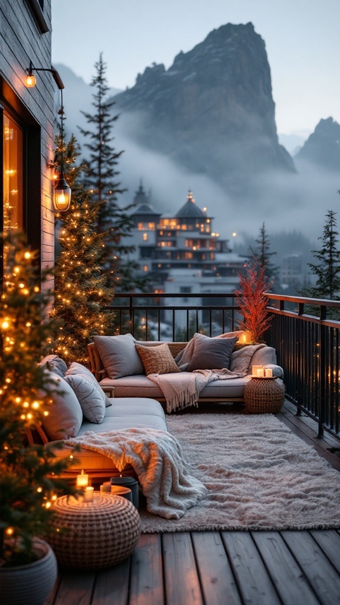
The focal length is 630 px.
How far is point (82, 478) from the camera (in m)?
2.732
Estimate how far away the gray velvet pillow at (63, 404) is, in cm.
332.4
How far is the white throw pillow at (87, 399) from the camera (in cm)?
376.8
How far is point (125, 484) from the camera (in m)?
3.119
